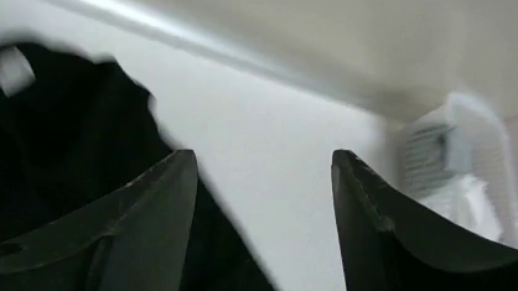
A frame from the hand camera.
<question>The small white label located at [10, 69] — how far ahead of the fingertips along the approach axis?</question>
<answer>15.8cm.</answer>
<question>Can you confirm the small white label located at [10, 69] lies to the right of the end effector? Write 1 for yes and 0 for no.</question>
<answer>0</answer>
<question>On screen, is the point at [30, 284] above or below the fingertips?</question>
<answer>Below.</answer>
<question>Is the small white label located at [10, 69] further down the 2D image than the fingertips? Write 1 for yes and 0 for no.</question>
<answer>0.</answer>
